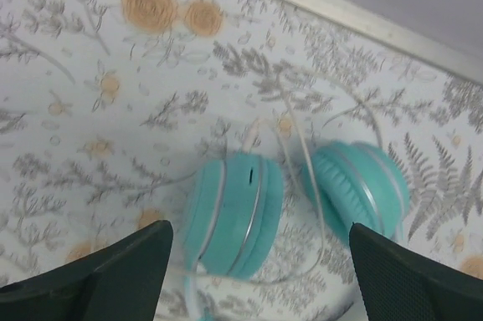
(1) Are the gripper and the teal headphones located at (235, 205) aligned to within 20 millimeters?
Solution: No.
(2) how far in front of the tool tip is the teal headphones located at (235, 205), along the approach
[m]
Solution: ~0.036 meters.
